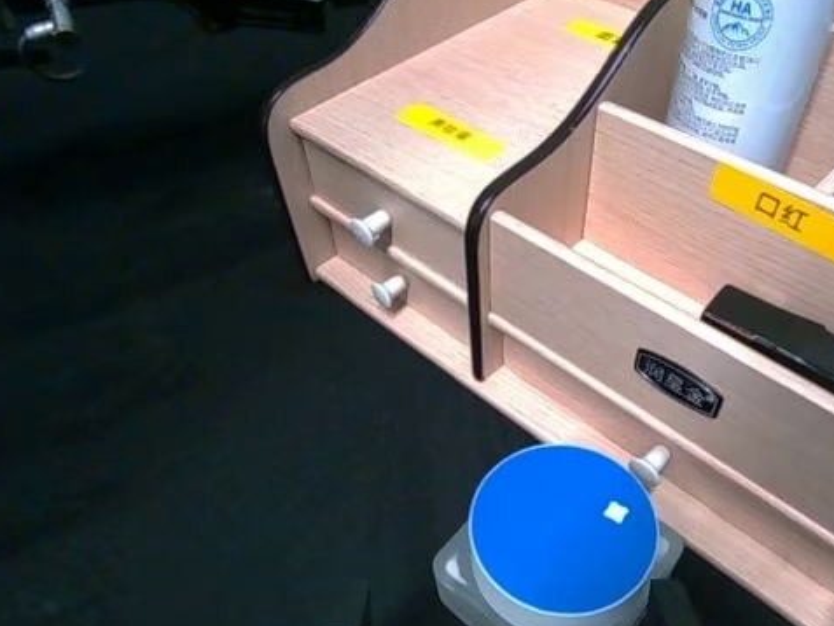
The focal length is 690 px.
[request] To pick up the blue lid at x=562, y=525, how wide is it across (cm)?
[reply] 5.3 centimeters
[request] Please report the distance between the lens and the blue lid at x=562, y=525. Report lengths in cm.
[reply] 19.5 centimeters
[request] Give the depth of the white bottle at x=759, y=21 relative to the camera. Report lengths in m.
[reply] 0.198 meters
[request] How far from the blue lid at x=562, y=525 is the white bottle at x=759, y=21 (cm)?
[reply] 15.6 centimeters
